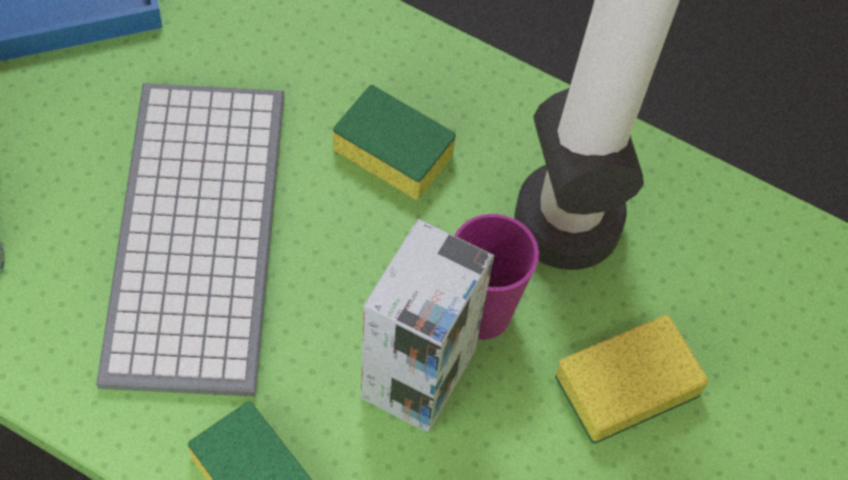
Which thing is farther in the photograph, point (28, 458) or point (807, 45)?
point (807, 45)

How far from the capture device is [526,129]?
1341mm

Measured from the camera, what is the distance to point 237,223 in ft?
4.12

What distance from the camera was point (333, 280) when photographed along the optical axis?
125.3 centimetres

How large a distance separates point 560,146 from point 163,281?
354 mm

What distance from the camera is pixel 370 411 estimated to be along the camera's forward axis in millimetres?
1195

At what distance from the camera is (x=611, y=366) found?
1191 mm

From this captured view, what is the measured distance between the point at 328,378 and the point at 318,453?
0.07m

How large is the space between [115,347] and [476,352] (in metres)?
0.30

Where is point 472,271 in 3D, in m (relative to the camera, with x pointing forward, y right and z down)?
(1.069, 0.036, 0.023)

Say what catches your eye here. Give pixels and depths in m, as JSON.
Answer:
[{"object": "box", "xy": [423, 324], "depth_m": 1.046}, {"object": "keyboard", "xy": [194, 242], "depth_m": 1.249}]

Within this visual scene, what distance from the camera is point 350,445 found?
1.18 metres

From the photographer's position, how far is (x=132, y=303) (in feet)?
3.98

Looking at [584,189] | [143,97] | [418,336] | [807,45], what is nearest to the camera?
[418,336]

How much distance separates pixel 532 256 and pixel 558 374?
113 mm

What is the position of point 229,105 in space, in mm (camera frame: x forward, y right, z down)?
(1316, -177, -122)

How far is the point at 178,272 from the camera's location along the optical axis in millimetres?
1231

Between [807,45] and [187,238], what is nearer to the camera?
[187,238]
